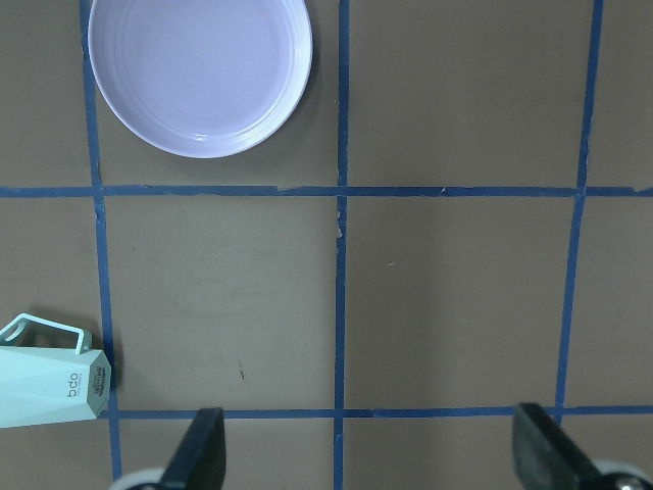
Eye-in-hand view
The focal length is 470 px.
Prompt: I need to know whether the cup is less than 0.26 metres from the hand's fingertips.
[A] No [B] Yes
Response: [A] No

